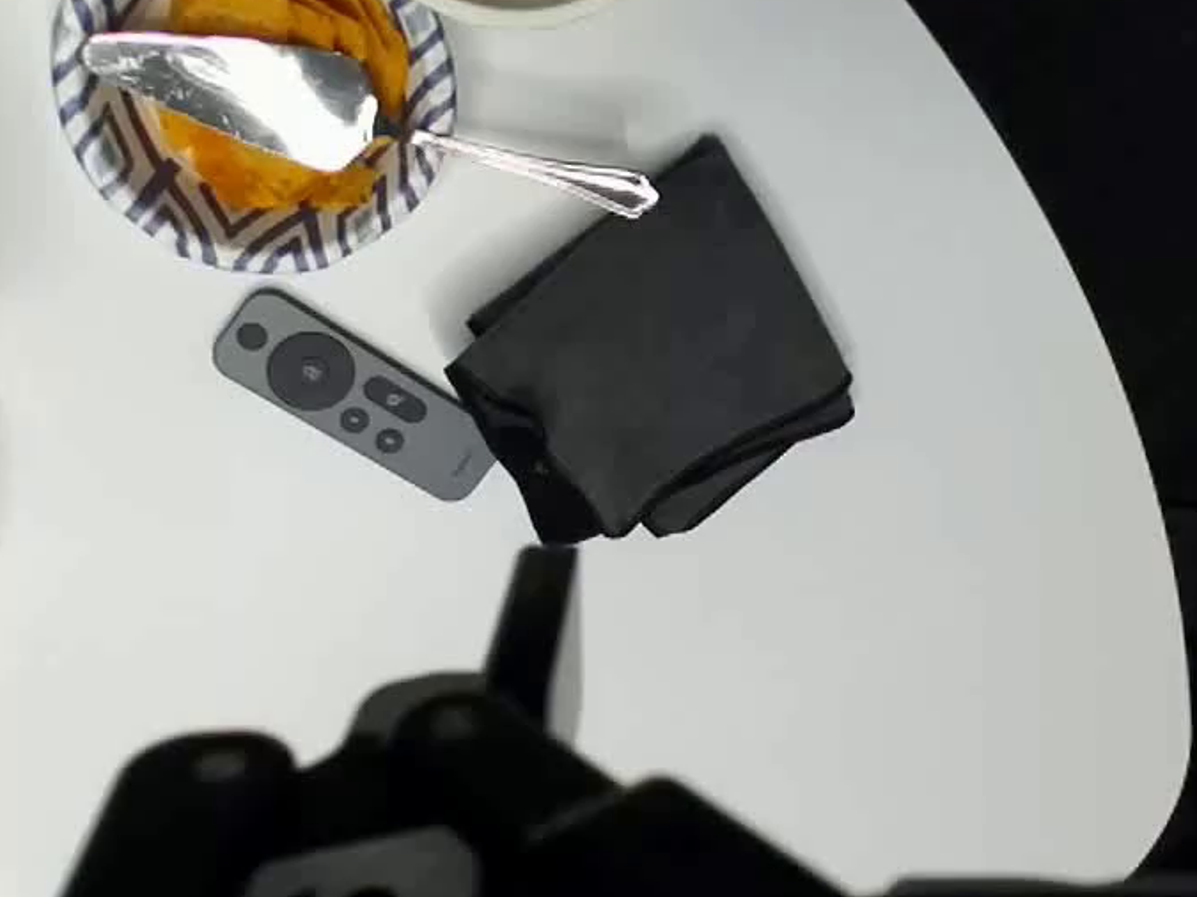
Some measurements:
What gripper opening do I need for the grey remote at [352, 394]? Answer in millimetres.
It measures about 48 millimetres.
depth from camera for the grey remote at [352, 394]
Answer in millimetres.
It's 610 millimetres away.
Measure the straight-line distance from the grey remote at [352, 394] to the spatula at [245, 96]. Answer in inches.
They're about 5.7 inches apart.
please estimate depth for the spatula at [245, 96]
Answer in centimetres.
About 52.7 centimetres from the camera.
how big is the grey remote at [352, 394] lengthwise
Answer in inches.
I make the grey remote at [352, 394] about 5.6 inches.
